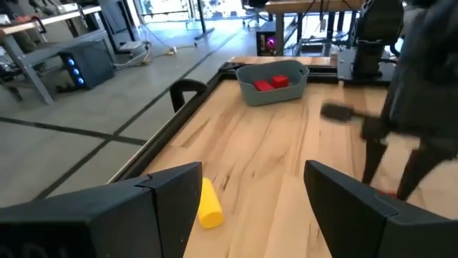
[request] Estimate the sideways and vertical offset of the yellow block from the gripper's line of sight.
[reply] left 0.037 m; down 0.132 m
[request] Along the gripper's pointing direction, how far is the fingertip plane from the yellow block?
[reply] 0.135 m
